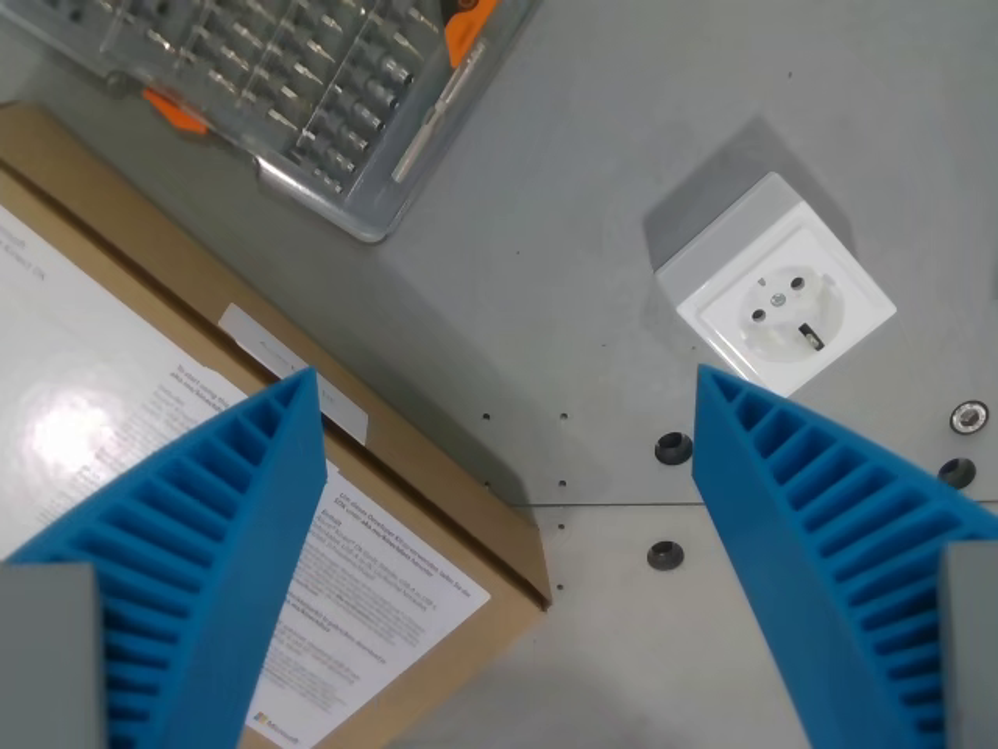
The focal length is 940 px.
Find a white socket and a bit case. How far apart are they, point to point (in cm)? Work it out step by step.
White socket: at (775, 289), depth ≈ 37.1 cm
Bit case: at (297, 78), depth ≈ 35.6 cm
Difference across the image ≈ 20.0 cm
Depth difference = 37.1 − 35.6 = 1.5 cm
Total distance = √(difference across the image² + depth difference²) = √(20.0² + 1.5²) = 20.1 cm
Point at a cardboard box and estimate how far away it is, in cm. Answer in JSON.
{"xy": [515, 570], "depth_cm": 40.7}
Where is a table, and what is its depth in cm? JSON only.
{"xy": [577, 266], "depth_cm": 40.6}
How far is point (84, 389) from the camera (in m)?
0.36
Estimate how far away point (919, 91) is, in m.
0.38
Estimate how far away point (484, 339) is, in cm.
42.1
